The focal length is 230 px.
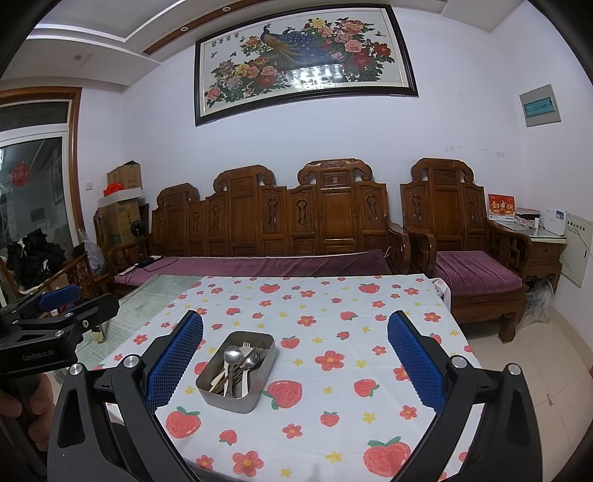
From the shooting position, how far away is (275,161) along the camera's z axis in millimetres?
1603

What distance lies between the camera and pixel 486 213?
1223mm

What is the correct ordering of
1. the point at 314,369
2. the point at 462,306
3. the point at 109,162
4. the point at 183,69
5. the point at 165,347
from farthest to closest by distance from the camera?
the point at 109,162, the point at 183,69, the point at 462,306, the point at 314,369, the point at 165,347

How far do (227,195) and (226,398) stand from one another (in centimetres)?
160.3

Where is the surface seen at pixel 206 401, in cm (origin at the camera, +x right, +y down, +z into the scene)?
(-18.5, 31.5, 37.3)

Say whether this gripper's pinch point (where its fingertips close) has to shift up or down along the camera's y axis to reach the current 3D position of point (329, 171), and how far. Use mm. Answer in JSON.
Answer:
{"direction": "up", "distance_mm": 585}

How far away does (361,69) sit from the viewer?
1.233 meters

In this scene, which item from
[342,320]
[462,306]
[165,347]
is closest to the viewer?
[165,347]

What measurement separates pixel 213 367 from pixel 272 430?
0.667 ft

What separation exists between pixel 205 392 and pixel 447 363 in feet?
1.439

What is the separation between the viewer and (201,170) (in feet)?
5.780

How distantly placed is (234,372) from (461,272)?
1131mm

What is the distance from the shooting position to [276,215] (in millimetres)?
1637

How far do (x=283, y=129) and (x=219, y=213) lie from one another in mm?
822

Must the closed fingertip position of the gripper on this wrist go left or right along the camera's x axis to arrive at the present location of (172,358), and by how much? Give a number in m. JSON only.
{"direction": "left", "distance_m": 0.054}

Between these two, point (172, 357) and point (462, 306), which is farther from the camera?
point (462, 306)

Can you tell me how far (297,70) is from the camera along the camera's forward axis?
1.340 m

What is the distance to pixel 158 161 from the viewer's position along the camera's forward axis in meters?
1.841

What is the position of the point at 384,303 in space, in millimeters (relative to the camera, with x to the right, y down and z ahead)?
(292, 175, 691)

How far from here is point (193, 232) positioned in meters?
1.823

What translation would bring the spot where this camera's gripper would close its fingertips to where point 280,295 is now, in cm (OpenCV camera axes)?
(-5.6, 12.9, 70.0)

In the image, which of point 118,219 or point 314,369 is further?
point 118,219

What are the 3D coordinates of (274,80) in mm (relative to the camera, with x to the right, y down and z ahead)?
(-158, -1308, 1400)

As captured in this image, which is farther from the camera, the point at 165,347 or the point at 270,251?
the point at 270,251

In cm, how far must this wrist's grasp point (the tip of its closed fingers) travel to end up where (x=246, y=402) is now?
34.5

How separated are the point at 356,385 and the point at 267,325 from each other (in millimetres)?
329

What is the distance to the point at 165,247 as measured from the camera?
1.913 metres
